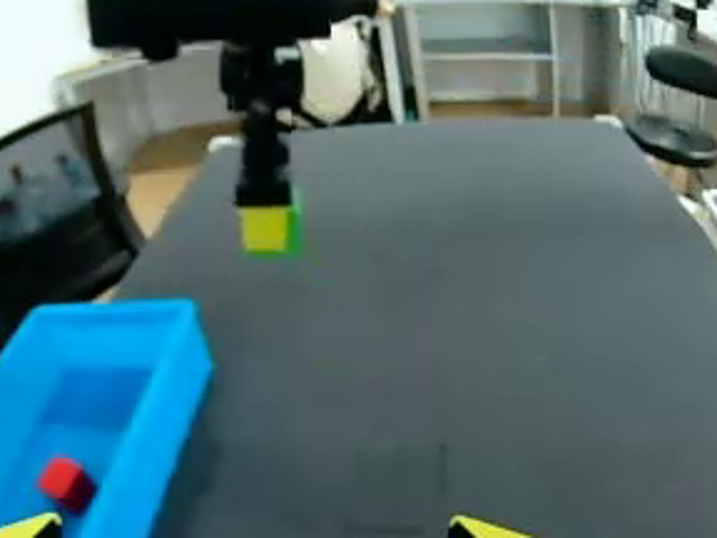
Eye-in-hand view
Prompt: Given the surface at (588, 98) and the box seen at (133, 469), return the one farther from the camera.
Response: The surface at (588, 98).

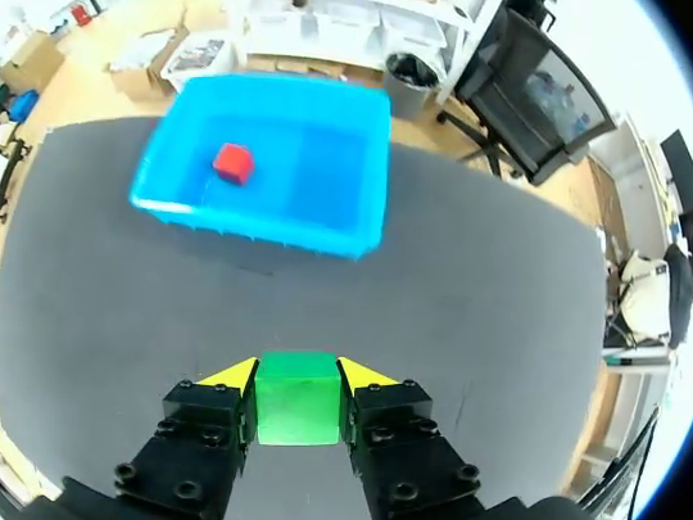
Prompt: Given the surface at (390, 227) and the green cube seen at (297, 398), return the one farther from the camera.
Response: The surface at (390, 227).

